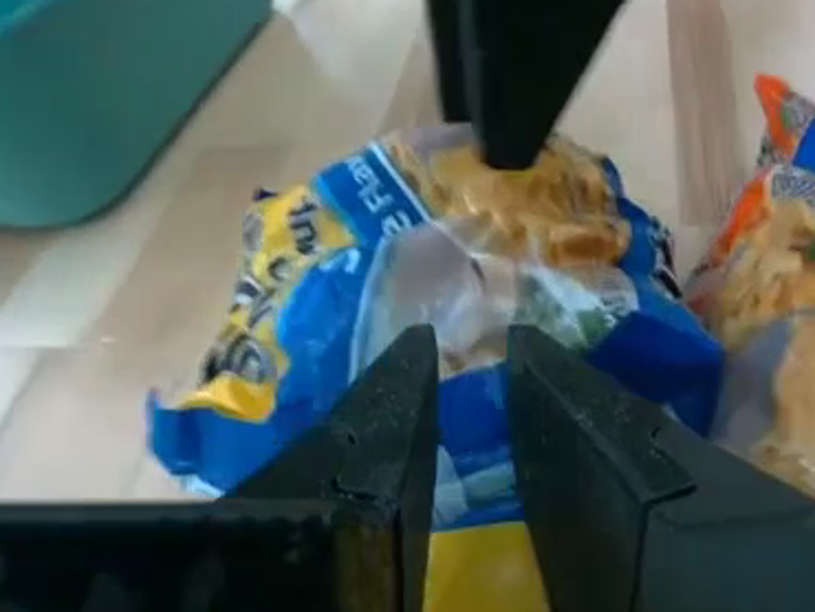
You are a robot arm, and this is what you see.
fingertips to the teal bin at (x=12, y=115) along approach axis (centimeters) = 12.7
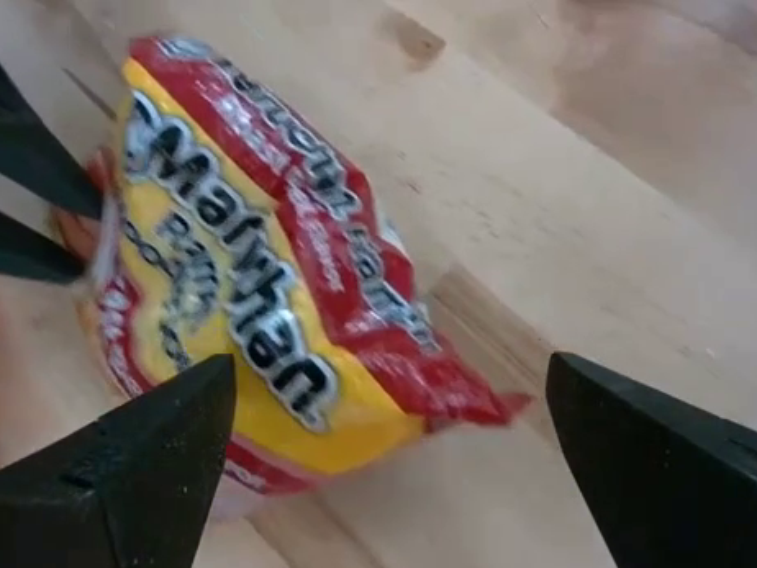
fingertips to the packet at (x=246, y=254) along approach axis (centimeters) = 1.8
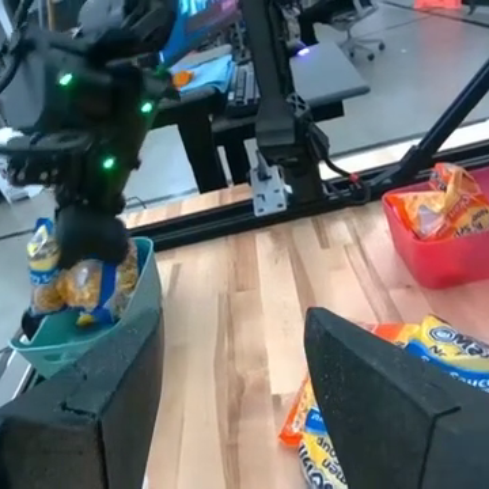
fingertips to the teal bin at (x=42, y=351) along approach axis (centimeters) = 30.7
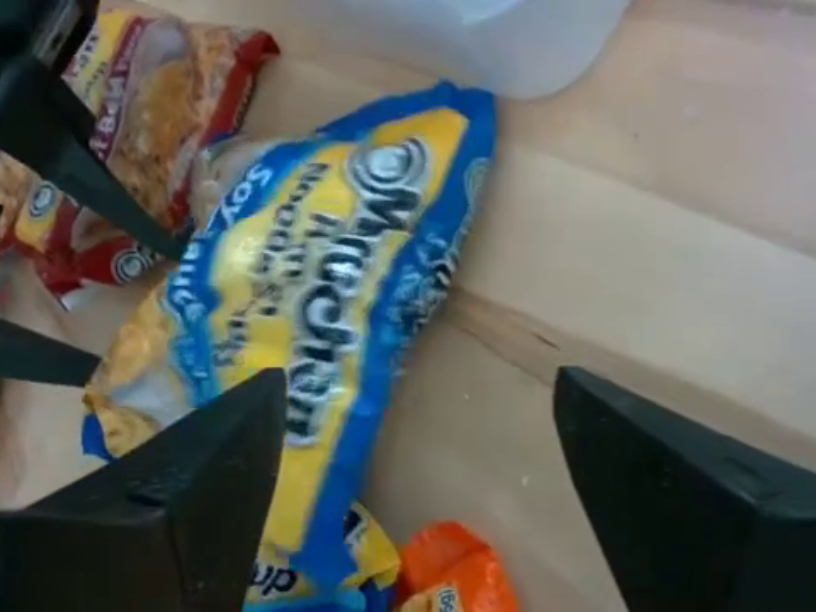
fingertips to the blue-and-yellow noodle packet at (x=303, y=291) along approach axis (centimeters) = 3.6
